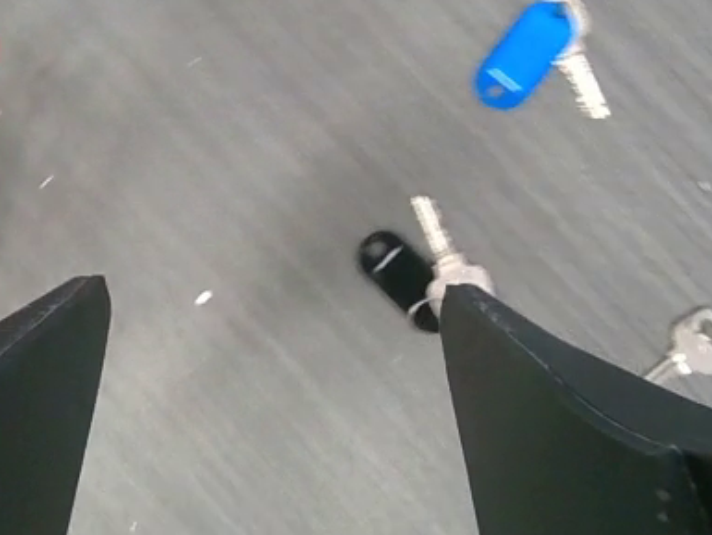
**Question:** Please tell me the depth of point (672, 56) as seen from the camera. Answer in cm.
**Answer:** 29.5 cm

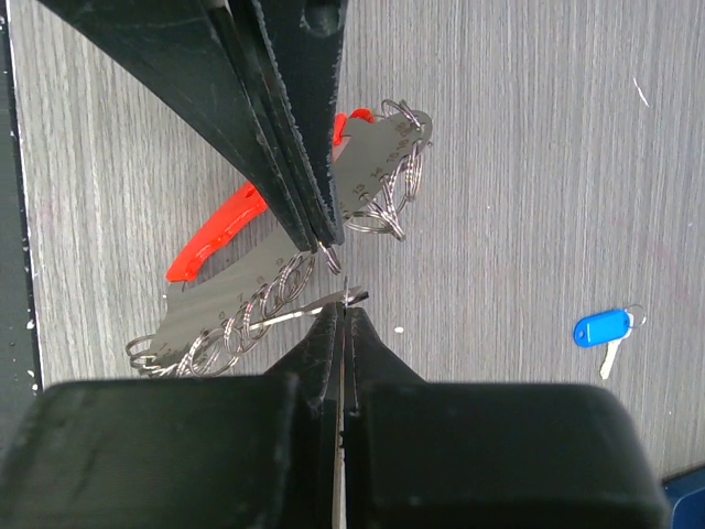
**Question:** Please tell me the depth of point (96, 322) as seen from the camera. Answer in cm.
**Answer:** 21.2 cm

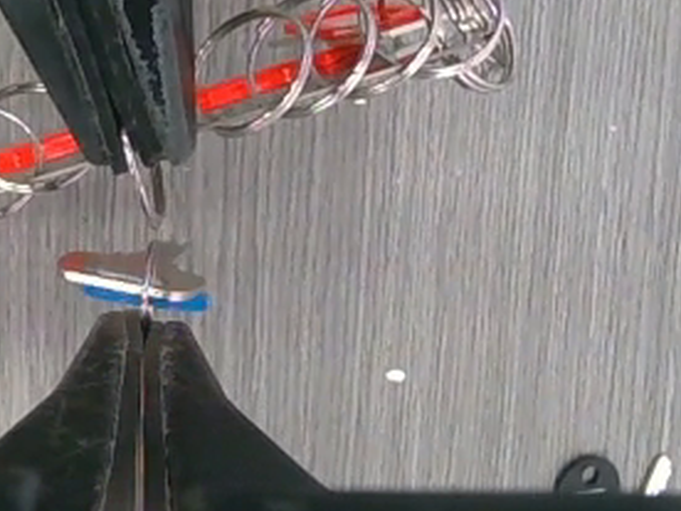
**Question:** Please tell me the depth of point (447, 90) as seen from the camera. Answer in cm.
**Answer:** 27.8 cm

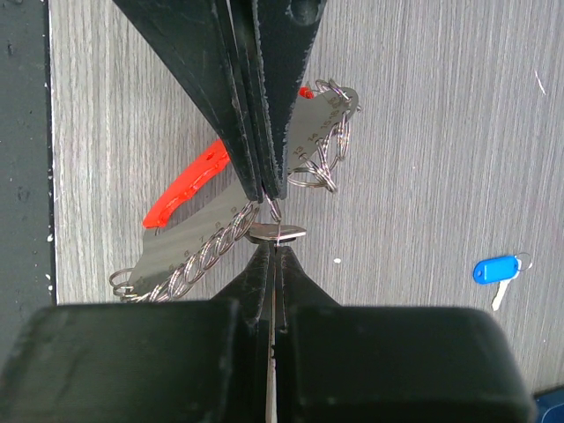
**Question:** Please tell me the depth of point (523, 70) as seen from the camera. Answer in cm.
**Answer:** 29.1 cm

